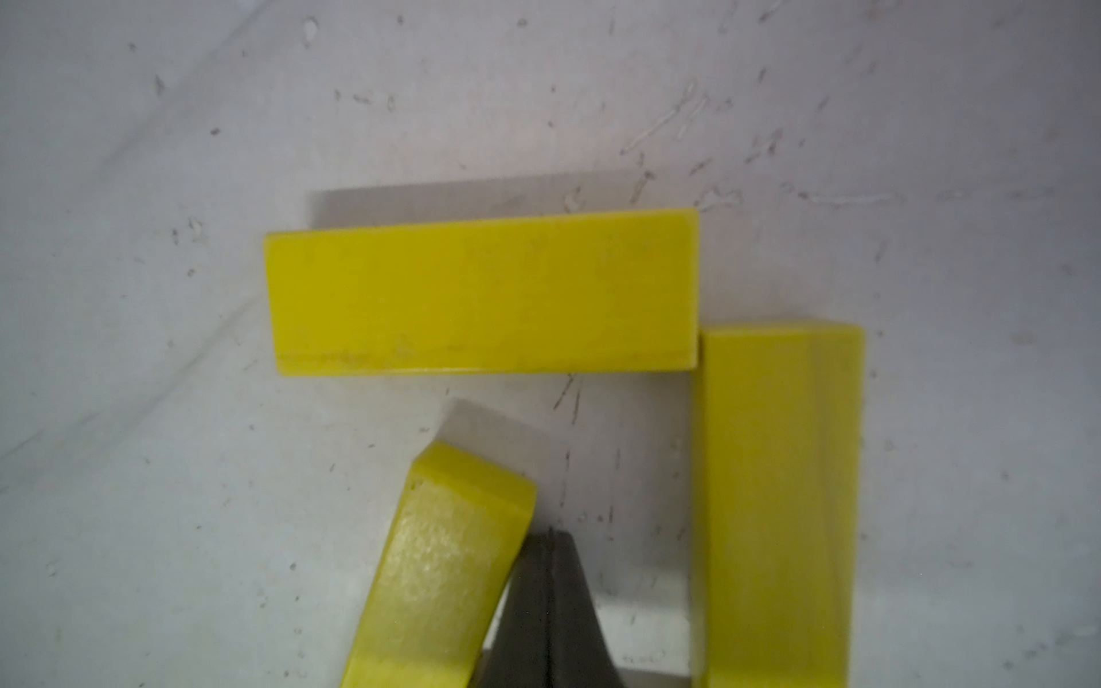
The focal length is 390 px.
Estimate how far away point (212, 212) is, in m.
0.10
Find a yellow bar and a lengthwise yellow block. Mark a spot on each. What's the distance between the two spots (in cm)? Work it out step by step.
Yellow bar: at (537, 294), depth ~ 7.7 cm
Lengthwise yellow block: at (468, 505), depth ~ 8.7 cm
Offset in the image plane ~ 4.6 cm
Depth offset = 8.7 - 7.7 = 1.0 cm
Total distance = sqrt(offset in the image plane**2 + depth offset**2) = sqrt(4.6**2 + 1.0**2) = 4.7 cm
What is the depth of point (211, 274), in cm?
10.0
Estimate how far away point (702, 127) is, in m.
0.08
